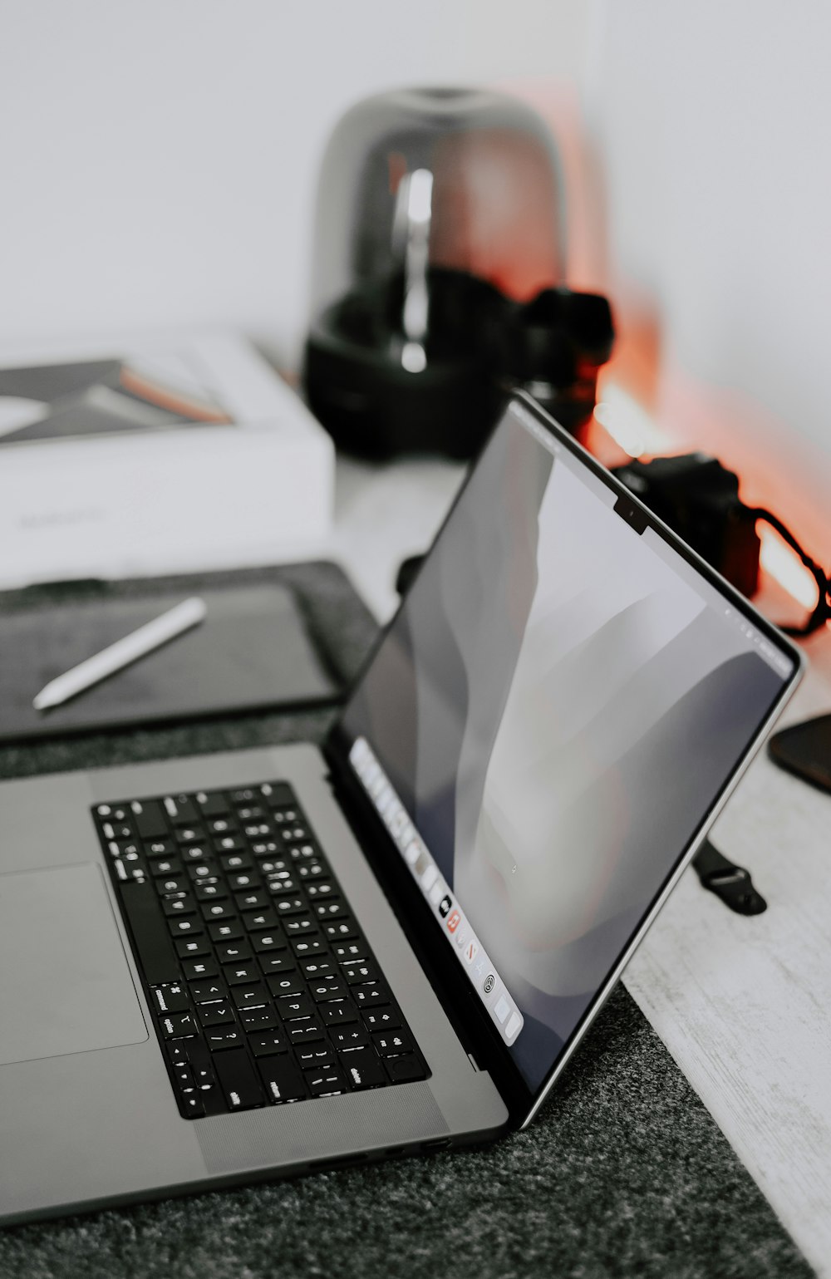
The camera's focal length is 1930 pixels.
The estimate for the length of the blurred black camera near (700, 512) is 11.1 cm.
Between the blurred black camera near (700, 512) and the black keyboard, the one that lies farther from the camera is the blurred black camera.
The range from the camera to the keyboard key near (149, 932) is 98.9 cm.
